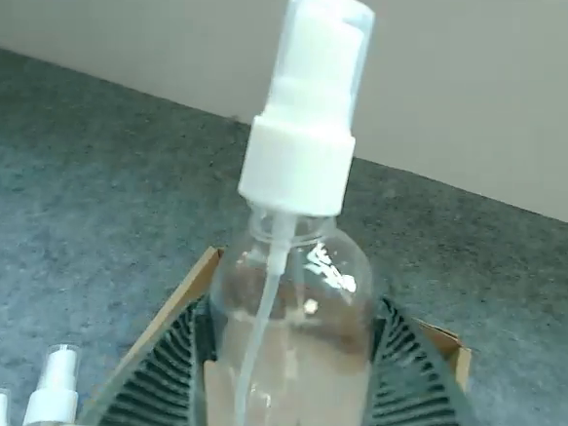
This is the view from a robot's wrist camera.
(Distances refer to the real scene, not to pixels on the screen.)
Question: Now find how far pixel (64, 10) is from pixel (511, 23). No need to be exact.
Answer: 38 centimetres.

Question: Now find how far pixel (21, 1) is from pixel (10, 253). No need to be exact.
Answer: 27 centimetres.

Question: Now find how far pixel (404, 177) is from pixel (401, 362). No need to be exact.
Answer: 29 centimetres.

